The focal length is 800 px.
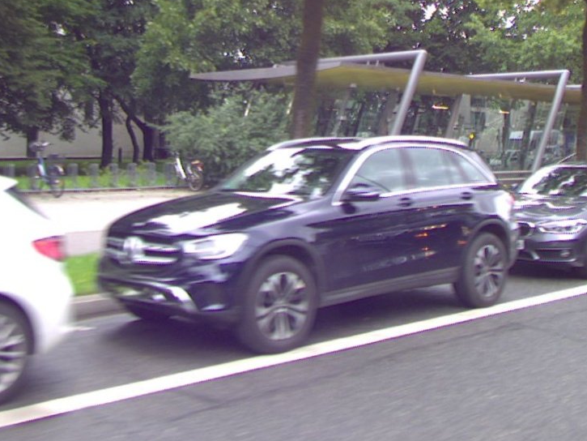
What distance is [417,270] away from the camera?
741 cm

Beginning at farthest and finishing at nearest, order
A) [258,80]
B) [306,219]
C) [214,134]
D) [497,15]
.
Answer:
1. [497,15]
2. [258,80]
3. [214,134]
4. [306,219]

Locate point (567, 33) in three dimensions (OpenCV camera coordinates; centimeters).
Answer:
(1348, -892, 4034)

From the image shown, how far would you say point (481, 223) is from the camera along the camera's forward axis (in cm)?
794

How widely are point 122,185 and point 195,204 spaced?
1487cm

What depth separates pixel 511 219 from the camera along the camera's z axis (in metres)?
8.46

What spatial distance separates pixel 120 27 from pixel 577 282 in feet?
113

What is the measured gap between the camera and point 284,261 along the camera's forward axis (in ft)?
20.2

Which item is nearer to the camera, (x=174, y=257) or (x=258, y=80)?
(x=174, y=257)

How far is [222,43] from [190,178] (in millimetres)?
7177

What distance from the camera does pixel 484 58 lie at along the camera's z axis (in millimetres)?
52307

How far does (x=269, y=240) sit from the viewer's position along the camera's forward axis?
602 centimetres

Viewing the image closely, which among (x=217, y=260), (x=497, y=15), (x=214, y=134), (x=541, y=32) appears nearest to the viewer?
(x=217, y=260)

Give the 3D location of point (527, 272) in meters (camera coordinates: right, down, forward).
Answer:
(2.91, 0.61, 10.42)

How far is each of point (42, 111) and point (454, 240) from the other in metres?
28.8

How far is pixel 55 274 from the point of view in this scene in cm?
861

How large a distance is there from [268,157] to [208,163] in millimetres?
14305

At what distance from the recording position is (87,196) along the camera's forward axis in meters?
18.6

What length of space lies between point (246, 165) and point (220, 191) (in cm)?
80

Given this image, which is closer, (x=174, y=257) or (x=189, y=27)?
(x=174, y=257)

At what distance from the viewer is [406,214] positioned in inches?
283

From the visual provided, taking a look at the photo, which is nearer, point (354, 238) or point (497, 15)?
point (354, 238)

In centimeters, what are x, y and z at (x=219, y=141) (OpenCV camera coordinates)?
(-203, -206, 2147)
